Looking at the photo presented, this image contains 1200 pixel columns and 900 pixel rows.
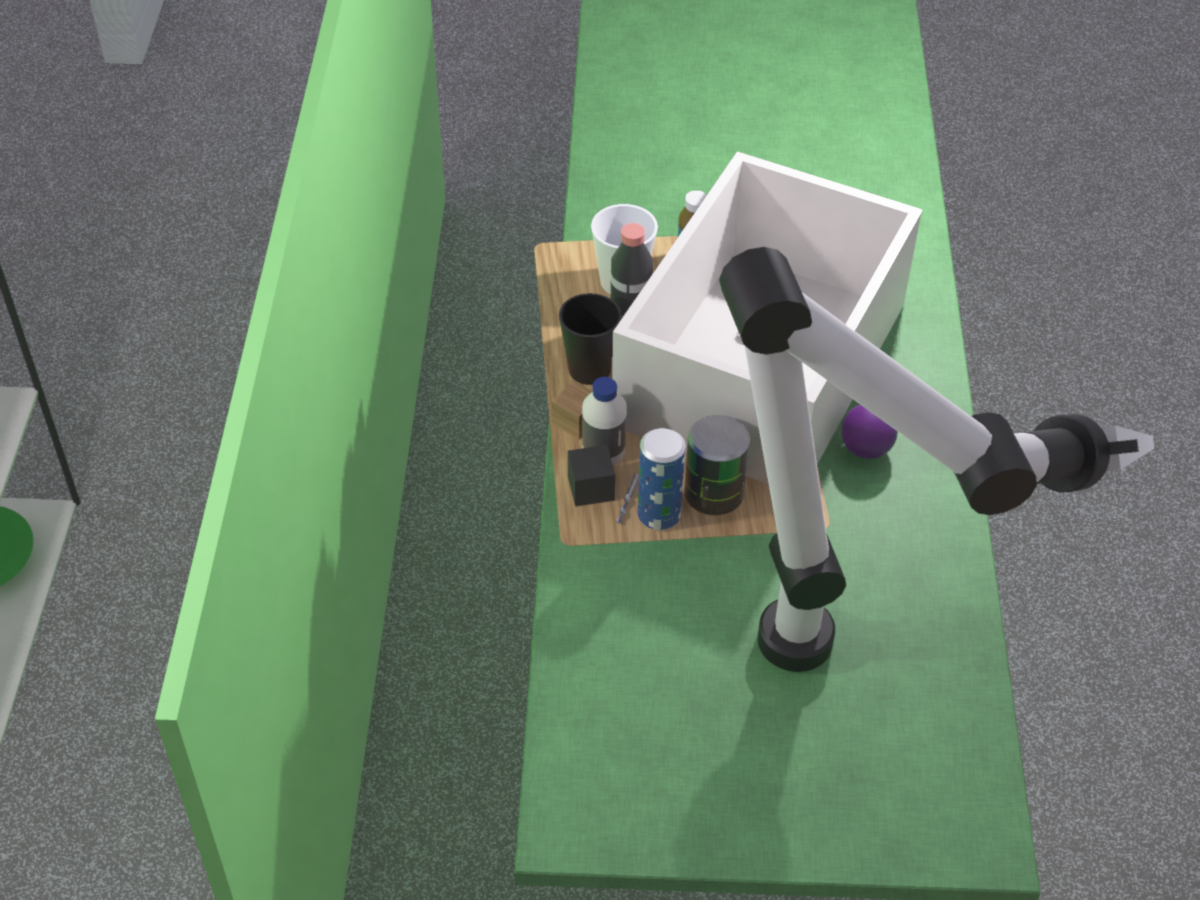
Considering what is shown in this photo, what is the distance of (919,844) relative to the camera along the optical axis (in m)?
1.859

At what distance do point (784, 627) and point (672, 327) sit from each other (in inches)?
19.63

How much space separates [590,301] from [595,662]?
0.507 m

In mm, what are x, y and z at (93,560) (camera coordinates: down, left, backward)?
(193, 883, -3059)

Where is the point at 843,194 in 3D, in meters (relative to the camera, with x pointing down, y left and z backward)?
(-0.334, -0.319, -2.296)

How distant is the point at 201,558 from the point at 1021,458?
0.801 metres

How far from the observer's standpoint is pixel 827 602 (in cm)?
191.7

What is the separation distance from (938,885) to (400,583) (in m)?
1.409

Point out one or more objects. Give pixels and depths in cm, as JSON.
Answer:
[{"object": "can", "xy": [661, 479], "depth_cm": 205.8}, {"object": "ball", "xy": [867, 434], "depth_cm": 216.5}]

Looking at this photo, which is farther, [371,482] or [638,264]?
[371,482]

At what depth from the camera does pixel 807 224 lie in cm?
236.0

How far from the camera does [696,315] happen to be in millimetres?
2377

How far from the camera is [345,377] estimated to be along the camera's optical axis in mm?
2496

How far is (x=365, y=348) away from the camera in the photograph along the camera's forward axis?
2672mm

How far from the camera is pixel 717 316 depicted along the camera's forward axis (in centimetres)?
237.6

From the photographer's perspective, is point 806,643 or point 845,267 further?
point 845,267

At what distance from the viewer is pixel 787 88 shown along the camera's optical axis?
271.5 centimetres

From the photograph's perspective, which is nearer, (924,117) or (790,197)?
(790,197)
